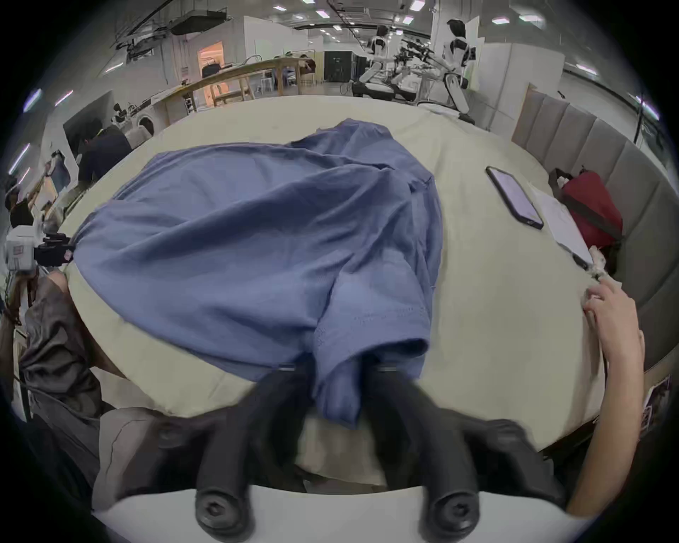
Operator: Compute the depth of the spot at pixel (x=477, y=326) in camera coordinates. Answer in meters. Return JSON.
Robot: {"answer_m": 0.134}
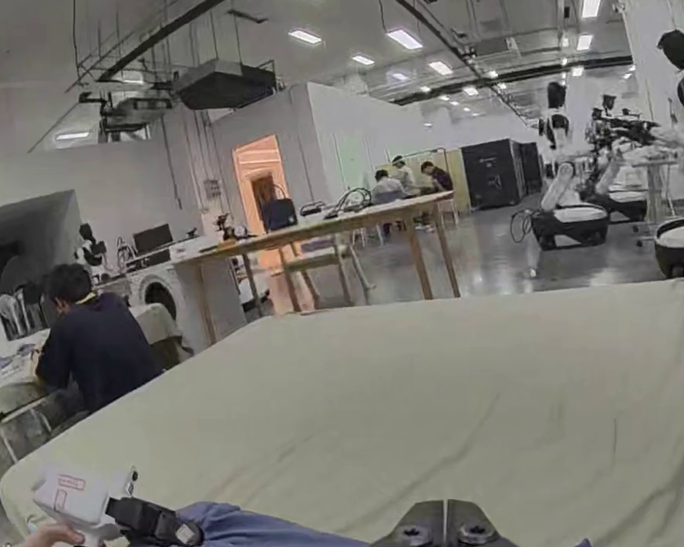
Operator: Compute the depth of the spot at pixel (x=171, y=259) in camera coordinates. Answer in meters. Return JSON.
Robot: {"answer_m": 2.896}
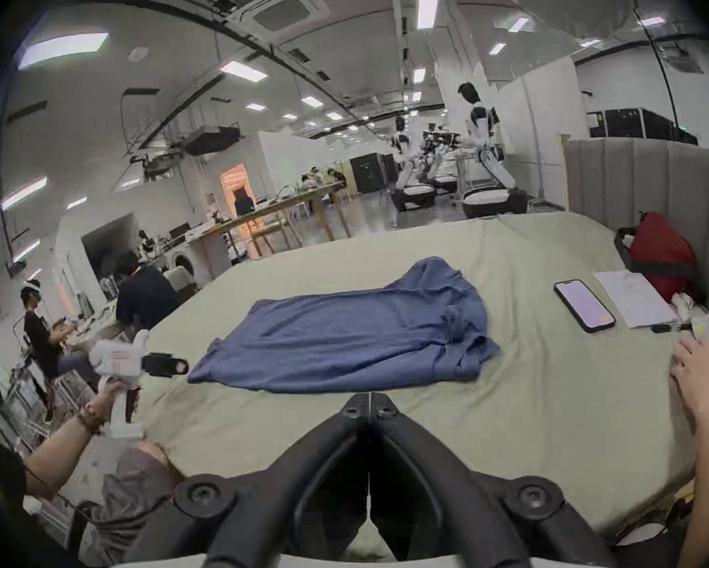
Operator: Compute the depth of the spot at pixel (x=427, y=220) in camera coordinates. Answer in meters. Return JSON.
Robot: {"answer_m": 3.004}
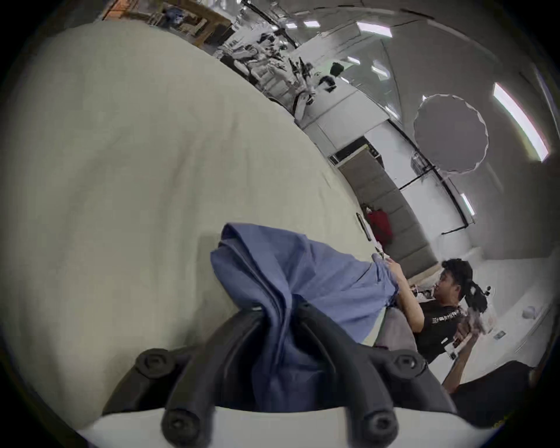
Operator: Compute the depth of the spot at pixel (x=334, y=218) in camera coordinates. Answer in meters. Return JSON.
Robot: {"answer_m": 0.384}
